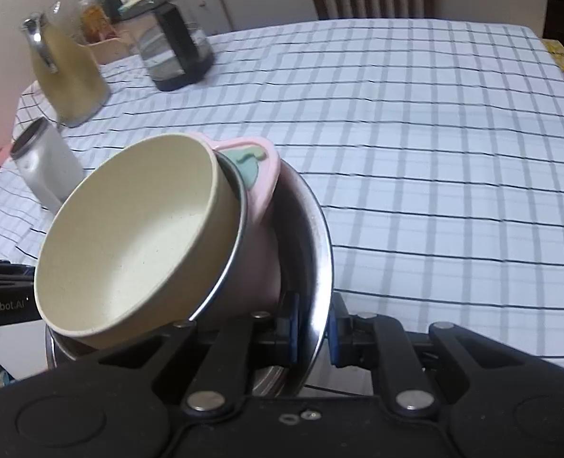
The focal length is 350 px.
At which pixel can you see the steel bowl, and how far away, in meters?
[314,244], 0.140 meters

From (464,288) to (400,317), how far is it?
67mm

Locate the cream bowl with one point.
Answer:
(138, 234)

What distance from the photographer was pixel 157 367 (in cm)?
6.8

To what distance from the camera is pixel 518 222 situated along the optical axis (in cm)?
30.7

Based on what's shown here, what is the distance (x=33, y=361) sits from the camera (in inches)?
14.70

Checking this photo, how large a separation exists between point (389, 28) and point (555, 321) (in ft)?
1.882

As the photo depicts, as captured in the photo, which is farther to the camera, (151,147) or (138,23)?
(138,23)

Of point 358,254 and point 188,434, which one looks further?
point 358,254

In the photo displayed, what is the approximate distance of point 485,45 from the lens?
1.573 ft

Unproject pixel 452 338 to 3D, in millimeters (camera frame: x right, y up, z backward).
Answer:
(43, -28, -79)

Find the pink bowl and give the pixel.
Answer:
(257,172)

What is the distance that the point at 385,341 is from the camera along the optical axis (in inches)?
3.26

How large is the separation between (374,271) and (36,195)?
50.6 centimetres

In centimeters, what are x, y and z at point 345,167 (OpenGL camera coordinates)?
(7.4, 7.3, -41.0)

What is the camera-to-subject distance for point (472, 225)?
1.058 feet

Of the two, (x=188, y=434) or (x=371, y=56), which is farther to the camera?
(x=371, y=56)

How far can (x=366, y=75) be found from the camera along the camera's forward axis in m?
0.500

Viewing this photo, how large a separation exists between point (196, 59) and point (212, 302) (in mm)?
552

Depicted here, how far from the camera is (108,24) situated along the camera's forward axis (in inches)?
33.53
